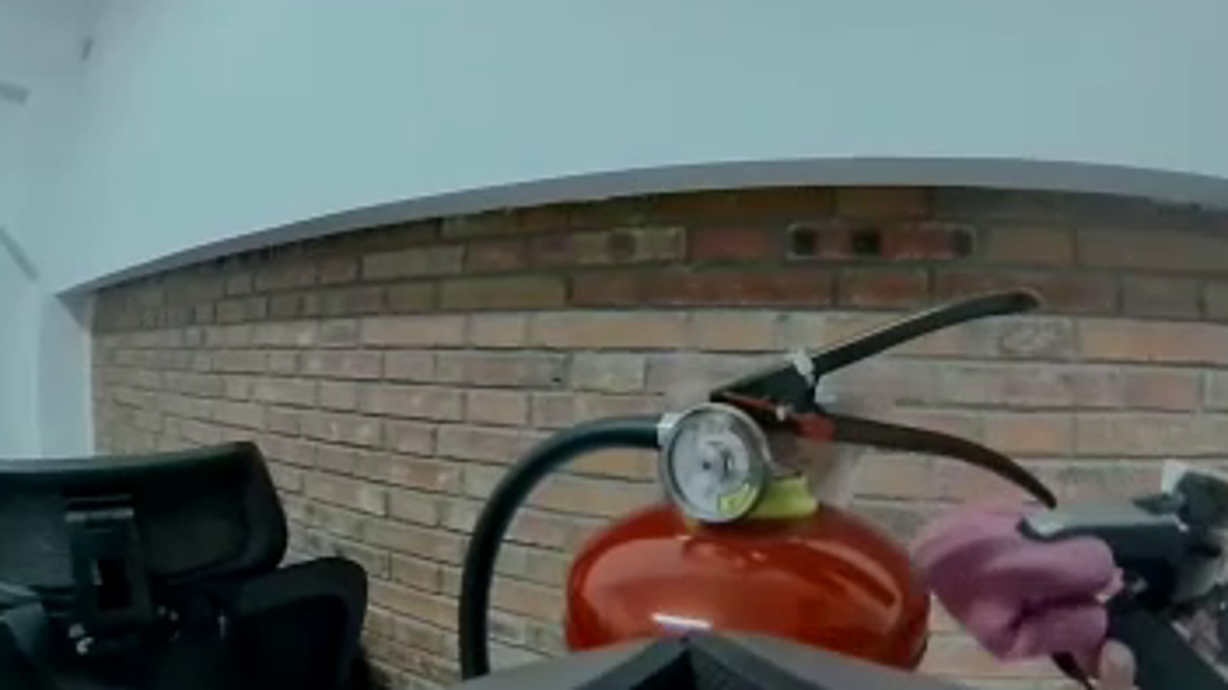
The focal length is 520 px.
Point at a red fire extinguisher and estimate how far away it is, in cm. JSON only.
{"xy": [743, 555], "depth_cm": 15.1}
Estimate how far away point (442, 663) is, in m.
0.809
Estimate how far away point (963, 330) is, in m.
0.596
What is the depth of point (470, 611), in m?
0.223
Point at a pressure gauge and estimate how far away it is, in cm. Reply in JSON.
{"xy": [711, 450], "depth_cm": 15.8}
